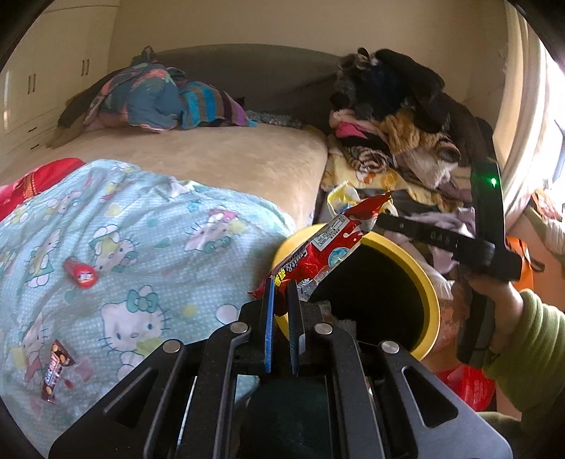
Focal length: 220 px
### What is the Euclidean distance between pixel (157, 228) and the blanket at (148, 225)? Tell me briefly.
Somewhere around 1.8 cm.

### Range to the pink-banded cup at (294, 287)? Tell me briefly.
The camera can't see the pink-banded cup from here.

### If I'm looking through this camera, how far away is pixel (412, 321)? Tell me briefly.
I'd say 28.8 cm.

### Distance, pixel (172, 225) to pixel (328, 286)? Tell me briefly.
Best guess: 33.0 cm.

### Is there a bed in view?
yes

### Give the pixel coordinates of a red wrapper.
(320, 246)

